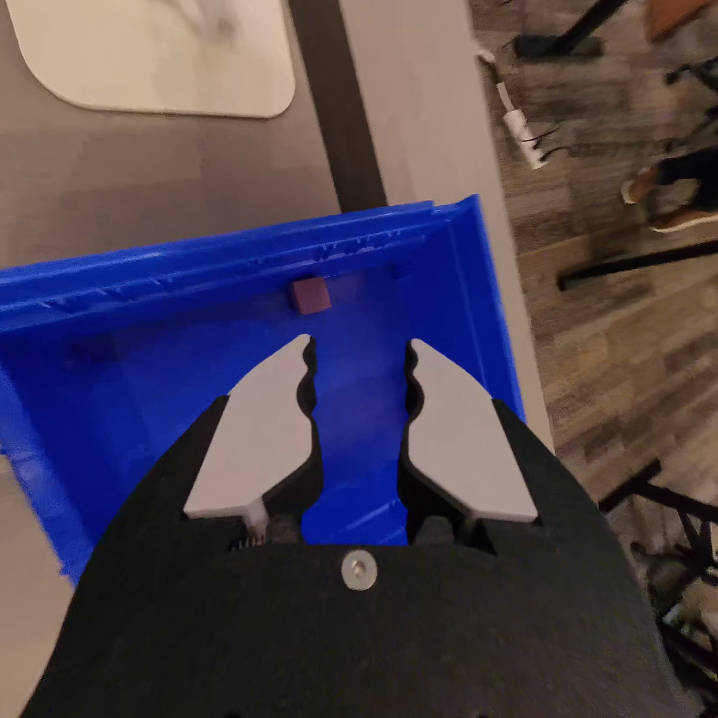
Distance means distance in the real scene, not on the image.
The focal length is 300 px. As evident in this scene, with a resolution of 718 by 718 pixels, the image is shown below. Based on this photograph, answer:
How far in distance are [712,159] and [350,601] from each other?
2337 mm

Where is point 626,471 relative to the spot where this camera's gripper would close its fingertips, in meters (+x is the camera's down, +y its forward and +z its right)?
(0.664, 1.622, 1.570)

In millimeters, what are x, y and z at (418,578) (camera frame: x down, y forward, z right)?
(36, 49, 10)

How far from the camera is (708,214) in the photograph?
1.523m

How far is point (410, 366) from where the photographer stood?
11.9 cm

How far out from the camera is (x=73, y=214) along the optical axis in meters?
0.201

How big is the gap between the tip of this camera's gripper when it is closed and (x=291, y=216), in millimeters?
163

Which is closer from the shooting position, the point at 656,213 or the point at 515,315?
the point at 515,315

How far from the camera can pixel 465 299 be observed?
0.223m

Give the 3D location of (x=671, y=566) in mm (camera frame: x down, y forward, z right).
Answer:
(1356, 1969, 2043)

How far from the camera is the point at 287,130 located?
24.6 cm

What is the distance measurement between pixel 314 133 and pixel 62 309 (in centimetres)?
22.4

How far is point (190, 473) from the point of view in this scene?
7.0 centimetres

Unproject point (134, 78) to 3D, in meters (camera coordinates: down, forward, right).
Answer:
(-0.191, 0.205, -0.153)

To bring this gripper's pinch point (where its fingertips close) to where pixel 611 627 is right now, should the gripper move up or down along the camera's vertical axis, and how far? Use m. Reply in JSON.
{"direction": "down", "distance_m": 0.050}

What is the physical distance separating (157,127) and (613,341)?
2.129 m

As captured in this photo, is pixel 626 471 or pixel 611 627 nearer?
pixel 611 627

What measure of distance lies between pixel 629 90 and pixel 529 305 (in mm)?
1339

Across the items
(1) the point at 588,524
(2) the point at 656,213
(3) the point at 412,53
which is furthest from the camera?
(2) the point at 656,213

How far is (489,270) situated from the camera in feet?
0.653

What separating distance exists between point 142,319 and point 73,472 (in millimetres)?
101

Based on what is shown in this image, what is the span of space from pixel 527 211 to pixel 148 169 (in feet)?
5.268

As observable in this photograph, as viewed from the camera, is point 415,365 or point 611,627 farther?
point 415,365

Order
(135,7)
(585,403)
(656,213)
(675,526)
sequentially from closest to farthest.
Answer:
(135,7) < (585,403) < (656,213) < (675,526)

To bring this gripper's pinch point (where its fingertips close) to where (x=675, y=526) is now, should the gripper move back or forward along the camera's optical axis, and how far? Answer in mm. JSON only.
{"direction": "forward", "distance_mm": 1837}

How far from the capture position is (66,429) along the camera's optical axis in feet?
0.597

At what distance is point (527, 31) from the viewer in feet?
4.395
